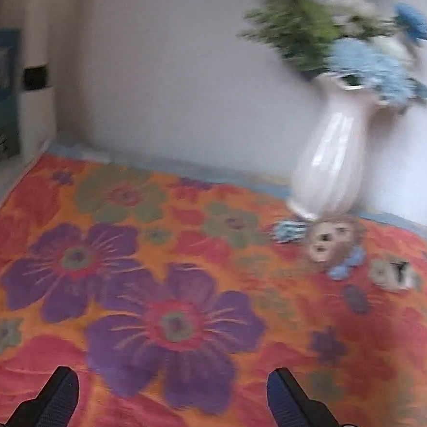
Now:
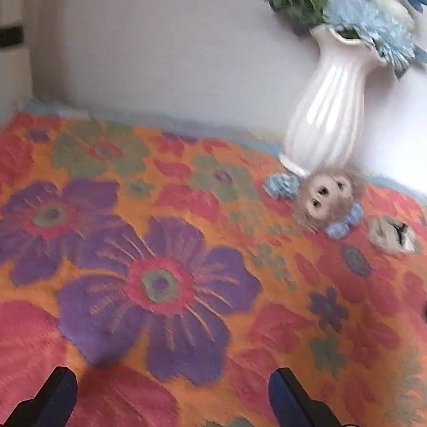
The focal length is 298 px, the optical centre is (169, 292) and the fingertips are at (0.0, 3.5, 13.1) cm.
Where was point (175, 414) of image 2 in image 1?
out of view
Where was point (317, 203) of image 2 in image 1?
[319, 248]
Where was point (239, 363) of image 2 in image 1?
[245, 395]
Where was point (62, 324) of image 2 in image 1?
[89, 358]
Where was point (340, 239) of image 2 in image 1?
[342, 281]
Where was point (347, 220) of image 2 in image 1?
[349, 262]
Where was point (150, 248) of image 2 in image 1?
[167, 292]
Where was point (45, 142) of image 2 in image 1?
[69, 185]
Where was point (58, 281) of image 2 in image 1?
[85, 320]
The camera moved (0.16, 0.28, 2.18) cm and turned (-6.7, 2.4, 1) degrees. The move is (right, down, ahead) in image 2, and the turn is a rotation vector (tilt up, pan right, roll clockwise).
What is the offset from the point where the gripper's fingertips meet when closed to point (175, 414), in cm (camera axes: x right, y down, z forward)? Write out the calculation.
In image 1: out of view, so can't triangulate
Estimated depth: about 12.2 cm
Right of the camera: about 0.2 cm
Down from the camera: about 5.3 cm
From the fingertips = (right, down, depth) - fingertips = (0.2, 5.3, 12.2) - (0.0, 3.5, 13.1) = (0.2, 1.8, -0.9) cm
Between the fingers? maybe
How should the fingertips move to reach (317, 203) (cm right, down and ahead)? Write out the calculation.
In image 1: (319, 248)
Lens distortion: too large to triangulate
Estimated depth: about 20.0 cm
Right of the camera: about 11.2 cm
Down from the camera: about -6.8 cm
From the fingertips = (right, down, depth) - fingertips = (11.2, -6.8, 20.0) - (0.0, 3.5, 13.1) = (11.2, -10.3, 6.9) cm
Between the fingers? no
